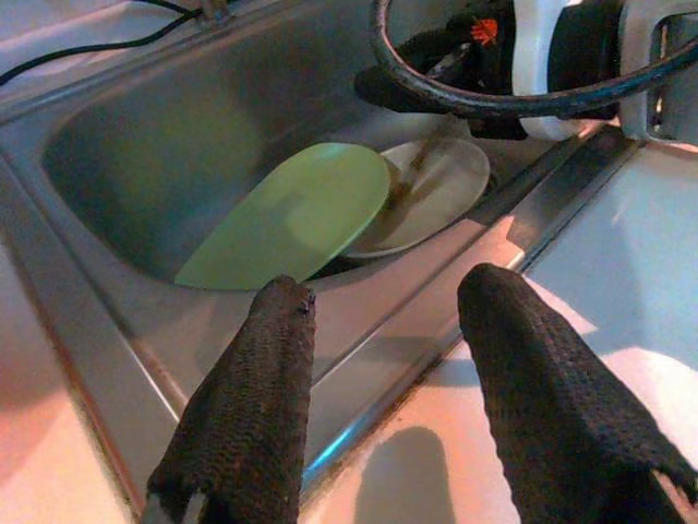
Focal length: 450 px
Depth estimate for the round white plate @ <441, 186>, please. About 0.407 m.
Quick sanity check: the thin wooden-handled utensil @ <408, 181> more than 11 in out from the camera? Yes.
